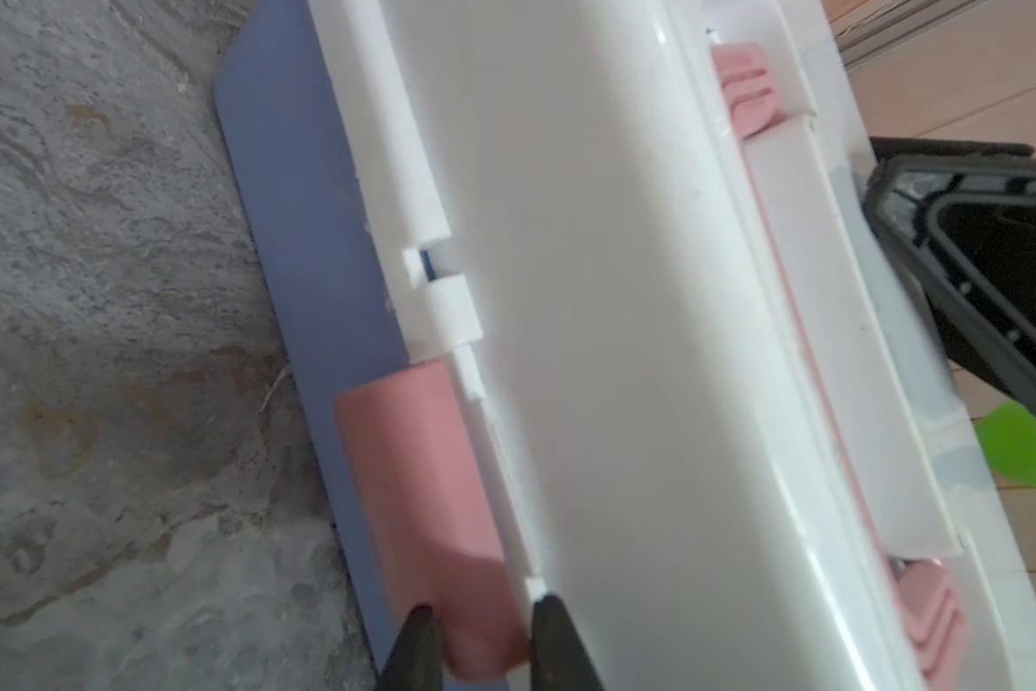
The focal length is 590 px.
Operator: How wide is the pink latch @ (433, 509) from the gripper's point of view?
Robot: Around 2.2 cm, I'd say.
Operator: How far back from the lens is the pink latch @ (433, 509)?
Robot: 10.2 cm, roughly.
